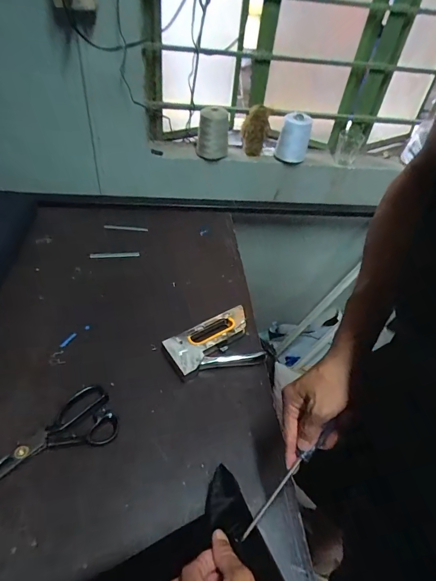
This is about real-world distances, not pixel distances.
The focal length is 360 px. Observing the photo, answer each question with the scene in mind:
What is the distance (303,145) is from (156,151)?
37.8 cm

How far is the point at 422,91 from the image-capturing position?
1.01 m

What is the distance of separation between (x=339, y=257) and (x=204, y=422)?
89.2cm

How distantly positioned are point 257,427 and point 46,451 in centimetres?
31.1

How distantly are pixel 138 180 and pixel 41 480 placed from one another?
70.9cm

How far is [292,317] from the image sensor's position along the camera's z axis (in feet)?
4.63

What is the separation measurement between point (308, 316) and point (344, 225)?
362mm

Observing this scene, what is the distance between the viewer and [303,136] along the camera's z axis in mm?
919

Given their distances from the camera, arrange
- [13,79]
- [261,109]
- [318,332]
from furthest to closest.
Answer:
[318,332]
[261,109]
[13,79]

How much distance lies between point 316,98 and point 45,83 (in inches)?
27.34

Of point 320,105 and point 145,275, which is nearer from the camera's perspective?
point 145,275

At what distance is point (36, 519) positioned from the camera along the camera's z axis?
0.45 meters

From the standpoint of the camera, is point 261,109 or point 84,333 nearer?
point 84,333

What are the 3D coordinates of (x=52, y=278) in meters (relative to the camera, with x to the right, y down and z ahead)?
(-0.343, -0.025, 0.743)

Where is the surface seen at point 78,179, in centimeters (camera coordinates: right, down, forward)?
(-40.8, -32.4, 104.8)

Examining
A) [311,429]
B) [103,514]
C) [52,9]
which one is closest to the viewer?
[311,429]

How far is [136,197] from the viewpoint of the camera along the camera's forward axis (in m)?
0.96

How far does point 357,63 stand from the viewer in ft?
2.86

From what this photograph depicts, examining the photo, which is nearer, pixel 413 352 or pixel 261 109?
pixel 413 352

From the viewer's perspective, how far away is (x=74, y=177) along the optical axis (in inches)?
41.01

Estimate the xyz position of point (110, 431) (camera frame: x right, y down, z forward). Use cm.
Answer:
(-16.1, 21.1, 53.7)

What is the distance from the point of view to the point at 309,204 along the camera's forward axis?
39.62 inches

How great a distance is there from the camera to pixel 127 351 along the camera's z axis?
66.6 cm
